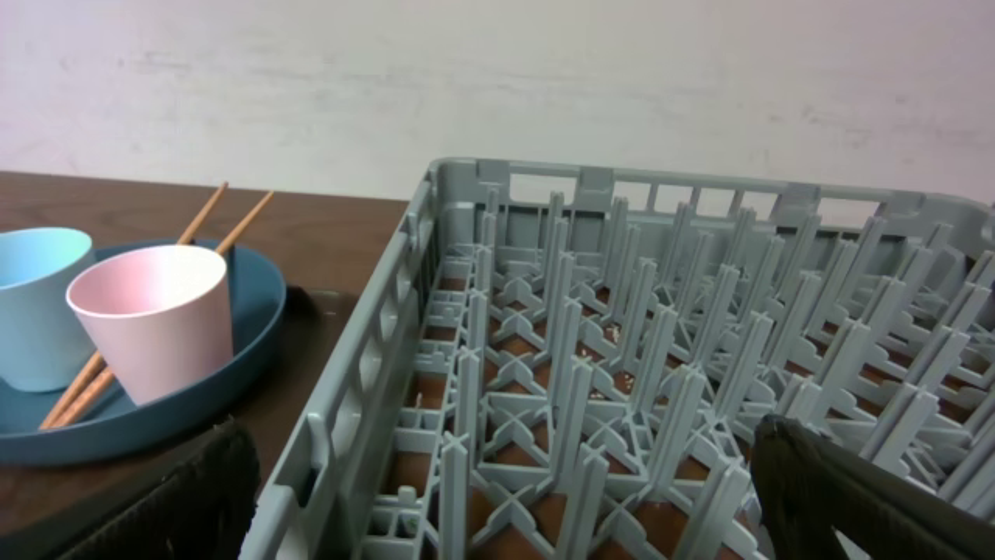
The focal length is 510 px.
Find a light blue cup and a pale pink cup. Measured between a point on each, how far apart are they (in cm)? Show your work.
Light blue cup: pixel (47, 254), depth ≈ 31.3 cm
Pale pink cup: pixel (146, 297), depth ≈ 30.2 cm
Difference in the image plane ≈ 7.5 cm
Depth difference = 31.3 − 30.2 = 1.1 cm
Straight-line distance = √(difference in the image plane² + depth difference²) = √(7.5² + 1.1²) = 7.6 cm
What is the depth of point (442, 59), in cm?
53.7
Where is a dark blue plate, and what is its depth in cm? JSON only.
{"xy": [118, 428], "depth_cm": 24.9}
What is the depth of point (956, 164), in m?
0.560
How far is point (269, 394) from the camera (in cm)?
32.7
